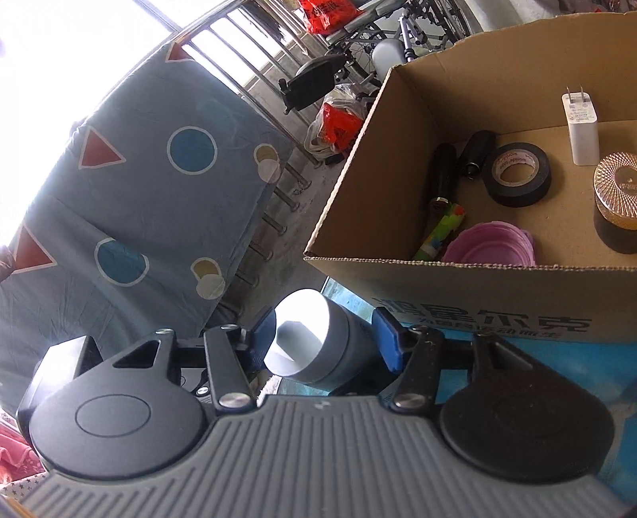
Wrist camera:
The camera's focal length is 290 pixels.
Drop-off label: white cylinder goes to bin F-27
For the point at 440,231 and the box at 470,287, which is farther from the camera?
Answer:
The point at 440,231 is farther.
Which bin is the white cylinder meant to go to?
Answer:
Bin F-27
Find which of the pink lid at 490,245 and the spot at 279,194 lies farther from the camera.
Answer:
It's the spot at 279,194.
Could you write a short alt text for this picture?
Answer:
A gripper holds a white cylindrical object beside an open cardboard box of small items.
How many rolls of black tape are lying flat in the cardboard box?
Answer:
One
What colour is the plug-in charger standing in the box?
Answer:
White
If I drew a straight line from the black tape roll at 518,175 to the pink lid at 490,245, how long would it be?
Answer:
It comes to 7.7 cm.
